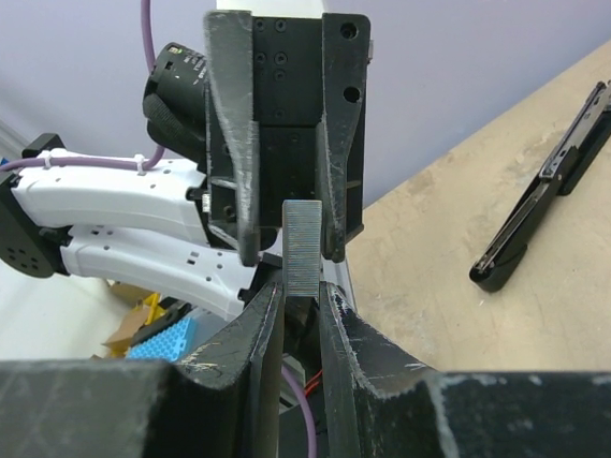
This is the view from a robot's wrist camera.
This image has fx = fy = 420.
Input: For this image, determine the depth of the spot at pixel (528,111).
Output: about 58.1 centimetres
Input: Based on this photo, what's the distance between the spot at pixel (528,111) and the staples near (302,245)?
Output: about 56.4 centimetres
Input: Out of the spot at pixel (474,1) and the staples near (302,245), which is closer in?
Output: the staples near (302,245)
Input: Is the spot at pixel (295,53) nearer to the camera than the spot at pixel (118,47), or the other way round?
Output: the spot at pixel (295,53)
